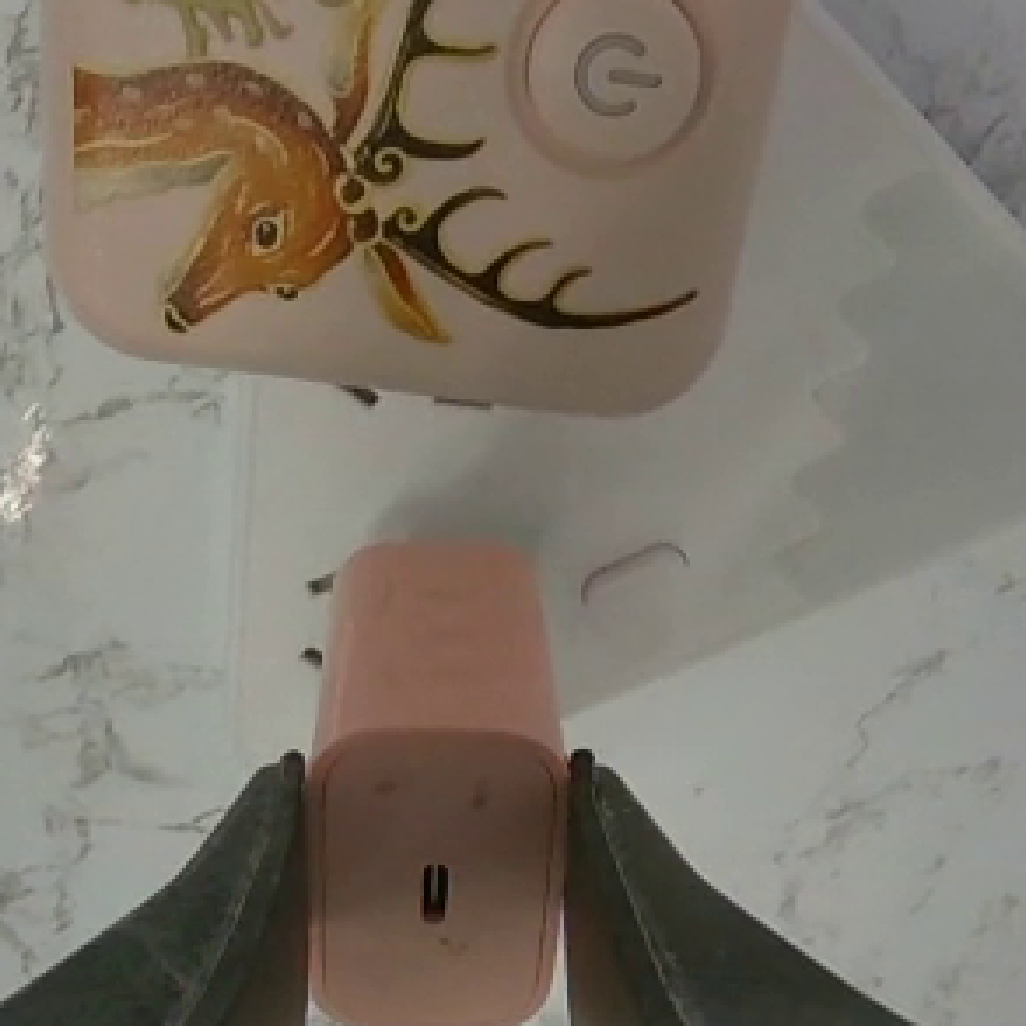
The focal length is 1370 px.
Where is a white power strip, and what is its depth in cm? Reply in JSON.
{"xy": [912, 390], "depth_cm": 16.9}
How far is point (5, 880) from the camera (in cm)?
24.3
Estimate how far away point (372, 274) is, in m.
0.108
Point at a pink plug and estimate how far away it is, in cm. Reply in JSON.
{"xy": [439, 765], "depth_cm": 13.4}
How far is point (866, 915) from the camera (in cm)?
28.5
